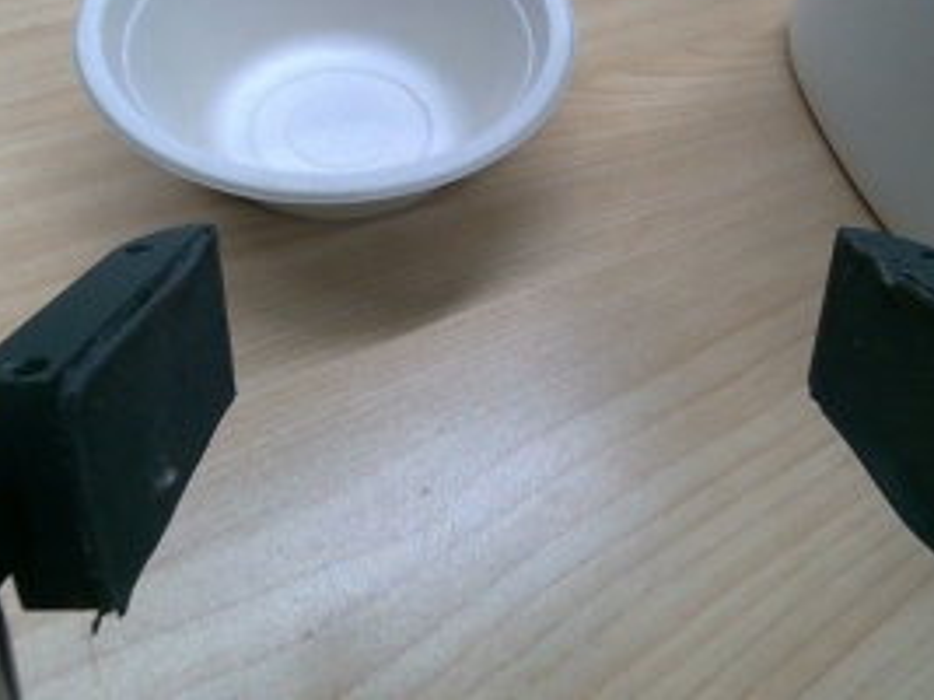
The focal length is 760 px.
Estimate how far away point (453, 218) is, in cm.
22.7
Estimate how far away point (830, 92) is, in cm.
25.1
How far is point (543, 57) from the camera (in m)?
0.206
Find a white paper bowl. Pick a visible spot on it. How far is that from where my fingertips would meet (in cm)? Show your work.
Where the fingertips would meet: at (540, 330), depth ≈ 11.4 cm
White paper bowl: at (323, 40), depth ≈ 26.6 cm
Ahead = object depth − fingertip depth = 26.6 − 11.4 = 15.2 cm
Right of the fingertips ≈ -6.3 cm
Down from the fingertips ≈ -9.2 cm
Distance = √(ahead² + right² + down²) = √(15.2² + (-6.3)² + (-9.2)²) = 18.9 cm
